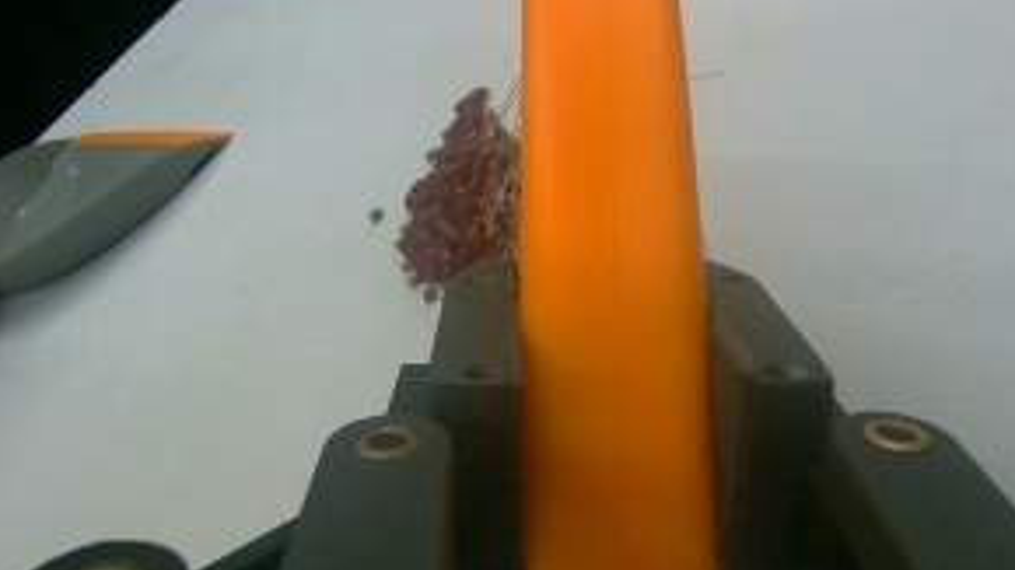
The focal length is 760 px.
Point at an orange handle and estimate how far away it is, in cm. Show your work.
Position in the image: (617, 393)
Edges: (523, 308), (705, 306)
Span in pixels = sqrt((705 - 523)^2 + (308 - 306)^2) = 182 px
Real span ≈ 2.2 cm
Depth = focal length * real span / span in pixels = 760 * 2.2 / 182 = 9.2 cm
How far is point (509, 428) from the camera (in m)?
0.080
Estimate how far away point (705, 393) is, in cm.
9.0
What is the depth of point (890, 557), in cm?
6.1
